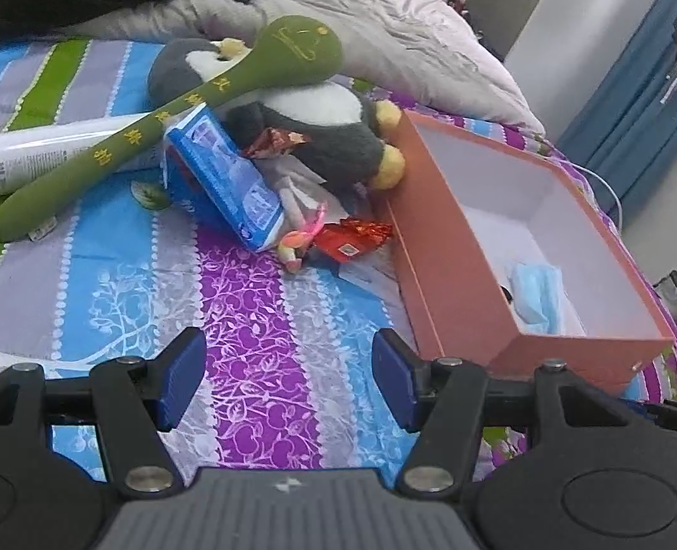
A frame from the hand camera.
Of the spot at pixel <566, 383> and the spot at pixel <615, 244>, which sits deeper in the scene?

spot at pixel <615, 244>

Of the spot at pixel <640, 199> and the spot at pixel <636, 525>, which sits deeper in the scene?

spot at pixel <640, 199>

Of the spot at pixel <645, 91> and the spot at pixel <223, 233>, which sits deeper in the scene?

spot at pixel <645, 91>

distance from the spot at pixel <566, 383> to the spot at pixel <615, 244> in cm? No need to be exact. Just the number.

59

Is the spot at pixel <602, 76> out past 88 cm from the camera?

Yes

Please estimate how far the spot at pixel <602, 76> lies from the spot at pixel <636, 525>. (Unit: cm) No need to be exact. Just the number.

277

